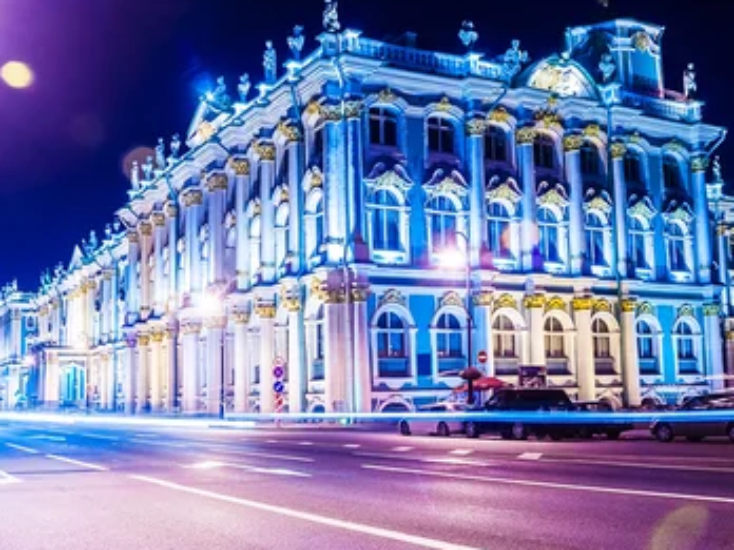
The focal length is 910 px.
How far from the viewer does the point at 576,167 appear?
52516 millimetres

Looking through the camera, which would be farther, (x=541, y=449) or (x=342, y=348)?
(x=342, y=348)

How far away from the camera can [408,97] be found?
47256 mm

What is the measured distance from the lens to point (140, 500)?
11.9 m

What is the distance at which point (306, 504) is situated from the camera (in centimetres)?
1124

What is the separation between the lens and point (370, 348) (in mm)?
44092

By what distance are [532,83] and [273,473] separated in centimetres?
3985

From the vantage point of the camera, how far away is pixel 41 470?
16896mm

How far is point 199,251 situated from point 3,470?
45.2 m

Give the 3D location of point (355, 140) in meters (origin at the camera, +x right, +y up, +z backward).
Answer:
(-0.59, 6.60, -44.76)

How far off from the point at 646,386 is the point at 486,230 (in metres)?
14.2

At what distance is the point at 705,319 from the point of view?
5673cm

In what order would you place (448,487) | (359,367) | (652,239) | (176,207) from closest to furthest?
(448,487) → (359,367) → (652,239) → (176,207)

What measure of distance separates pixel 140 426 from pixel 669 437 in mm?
29777

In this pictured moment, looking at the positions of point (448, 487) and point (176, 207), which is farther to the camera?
point (176, 207)

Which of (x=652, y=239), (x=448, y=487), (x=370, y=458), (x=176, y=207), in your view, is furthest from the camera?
(x=176, y=207)

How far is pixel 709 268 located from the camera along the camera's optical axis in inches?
2264

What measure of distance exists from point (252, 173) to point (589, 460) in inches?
1536

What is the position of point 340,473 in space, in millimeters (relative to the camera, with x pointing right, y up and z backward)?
(-466, -3460, -15919)

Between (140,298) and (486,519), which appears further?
(140,298)

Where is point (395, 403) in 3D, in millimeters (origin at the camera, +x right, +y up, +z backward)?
(1362, -6245, -44458)

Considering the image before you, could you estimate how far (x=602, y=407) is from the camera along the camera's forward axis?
3592cm

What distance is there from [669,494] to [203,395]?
165ft
